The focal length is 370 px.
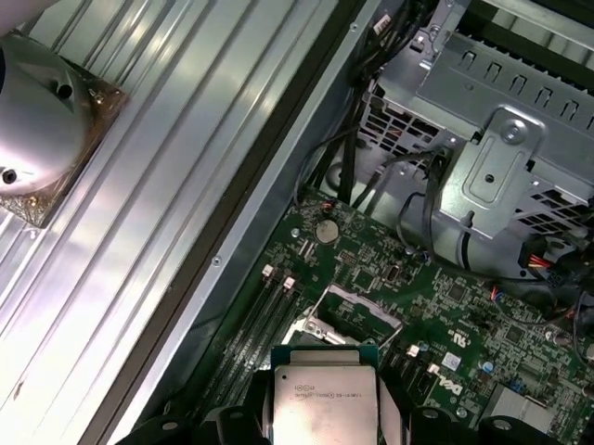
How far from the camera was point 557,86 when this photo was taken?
0.809 ft

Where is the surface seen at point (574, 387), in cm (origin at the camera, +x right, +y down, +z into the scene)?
(23.2, 13.2, 30.2)

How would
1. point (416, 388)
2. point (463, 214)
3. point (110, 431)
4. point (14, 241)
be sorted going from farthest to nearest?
point (14, 241)
point (416, 388)
point (463, 214)
point (110, 431)

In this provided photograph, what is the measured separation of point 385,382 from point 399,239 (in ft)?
0.633

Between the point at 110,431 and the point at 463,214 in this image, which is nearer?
the point at 110,431

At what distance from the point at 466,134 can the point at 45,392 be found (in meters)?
0.429

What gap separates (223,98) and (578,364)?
40.2 centimetres

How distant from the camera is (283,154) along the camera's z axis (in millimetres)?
181

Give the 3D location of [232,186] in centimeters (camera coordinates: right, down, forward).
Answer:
(-3.1, -2.0, 18.0)

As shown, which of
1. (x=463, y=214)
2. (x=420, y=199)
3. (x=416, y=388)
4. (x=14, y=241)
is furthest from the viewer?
(x=14, y=241)

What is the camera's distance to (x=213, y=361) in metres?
0.315

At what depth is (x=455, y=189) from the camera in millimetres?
242

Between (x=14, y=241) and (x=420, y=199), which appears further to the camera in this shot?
(x=14, y=241)

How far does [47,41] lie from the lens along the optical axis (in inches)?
15.32

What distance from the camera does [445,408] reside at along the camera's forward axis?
0.304 metres

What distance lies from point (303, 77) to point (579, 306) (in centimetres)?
28.7

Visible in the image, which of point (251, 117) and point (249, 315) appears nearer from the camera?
point (249, 315)

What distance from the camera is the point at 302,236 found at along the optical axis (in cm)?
32.6

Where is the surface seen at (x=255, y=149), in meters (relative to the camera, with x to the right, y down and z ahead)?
(-0.020, -0.039, 0.181)

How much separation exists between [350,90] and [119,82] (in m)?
0.238

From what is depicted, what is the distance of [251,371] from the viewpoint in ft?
1.026

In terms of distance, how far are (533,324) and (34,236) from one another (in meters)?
0.463

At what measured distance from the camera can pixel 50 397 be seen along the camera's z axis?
34.5 cm
